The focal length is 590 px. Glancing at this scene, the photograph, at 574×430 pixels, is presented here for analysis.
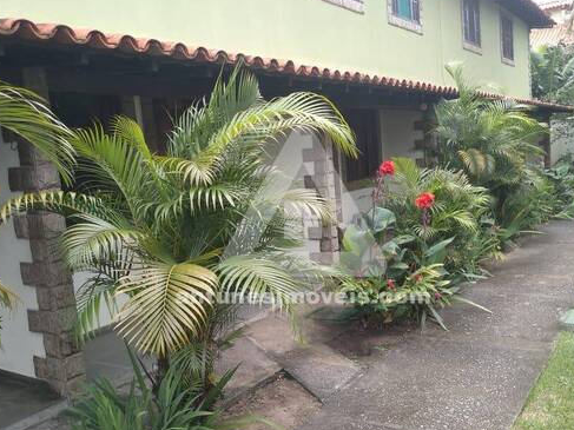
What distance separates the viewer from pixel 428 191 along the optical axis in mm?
7065

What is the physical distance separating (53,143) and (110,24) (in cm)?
311

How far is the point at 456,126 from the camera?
907 centimetres

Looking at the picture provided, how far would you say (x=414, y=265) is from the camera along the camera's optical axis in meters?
6.53

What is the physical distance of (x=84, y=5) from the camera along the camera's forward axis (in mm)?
5300

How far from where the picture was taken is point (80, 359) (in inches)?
172

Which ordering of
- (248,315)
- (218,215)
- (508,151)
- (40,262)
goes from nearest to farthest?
(218,215) < (40,262) < (248,315) < (508,151)

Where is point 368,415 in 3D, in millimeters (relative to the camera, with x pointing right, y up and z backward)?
(590, -1454, -4180)

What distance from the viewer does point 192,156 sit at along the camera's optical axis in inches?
138

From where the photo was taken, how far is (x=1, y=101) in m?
2.48

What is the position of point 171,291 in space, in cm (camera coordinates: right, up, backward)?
(-58, -38, -294)

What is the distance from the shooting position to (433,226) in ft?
22.8

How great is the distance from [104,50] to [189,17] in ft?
9.00

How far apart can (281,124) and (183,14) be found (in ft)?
11.0

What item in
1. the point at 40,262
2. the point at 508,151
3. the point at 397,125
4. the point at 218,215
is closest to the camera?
the point at 218,215

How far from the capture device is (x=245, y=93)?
3.70m

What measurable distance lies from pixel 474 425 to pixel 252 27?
17.3ft

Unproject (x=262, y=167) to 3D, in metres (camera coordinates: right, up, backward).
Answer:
(-0.16, 0.30, -3.79)

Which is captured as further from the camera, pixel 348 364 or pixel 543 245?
pixel 543 245

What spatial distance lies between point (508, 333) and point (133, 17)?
187 inches

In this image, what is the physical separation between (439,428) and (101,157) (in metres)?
2.78

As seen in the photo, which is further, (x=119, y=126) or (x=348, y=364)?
(x=348, y=364)

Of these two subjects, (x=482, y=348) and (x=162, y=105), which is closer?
(x=482, y=348)
